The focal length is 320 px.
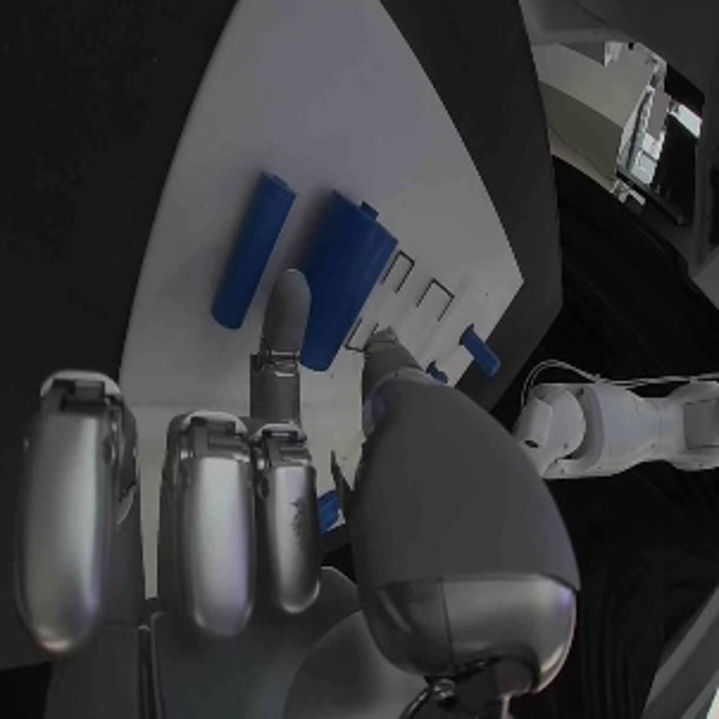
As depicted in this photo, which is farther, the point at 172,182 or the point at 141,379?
the point at 141,379

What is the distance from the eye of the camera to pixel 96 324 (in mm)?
94

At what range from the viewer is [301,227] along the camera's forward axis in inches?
5.24

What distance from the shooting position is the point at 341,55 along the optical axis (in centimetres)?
10.2

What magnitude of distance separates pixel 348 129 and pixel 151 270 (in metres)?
0.090

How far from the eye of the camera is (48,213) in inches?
2.58

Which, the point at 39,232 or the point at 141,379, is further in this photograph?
the point at 141,379

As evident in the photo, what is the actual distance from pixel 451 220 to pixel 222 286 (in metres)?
0.153

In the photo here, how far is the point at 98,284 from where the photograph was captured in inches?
3.47

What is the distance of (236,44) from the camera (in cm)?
7.8

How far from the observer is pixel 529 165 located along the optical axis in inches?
9.62

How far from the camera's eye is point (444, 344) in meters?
0.294

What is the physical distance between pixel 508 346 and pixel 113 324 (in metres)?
0.520

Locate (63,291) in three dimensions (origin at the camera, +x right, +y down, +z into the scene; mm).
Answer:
(-100, -21, 79)

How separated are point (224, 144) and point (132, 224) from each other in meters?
0.038

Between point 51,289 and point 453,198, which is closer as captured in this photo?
point 51,289

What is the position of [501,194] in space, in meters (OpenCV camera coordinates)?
(0.114, -0.105, 0.235)

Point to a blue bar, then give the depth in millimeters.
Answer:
(346, 258), 125 millimeters
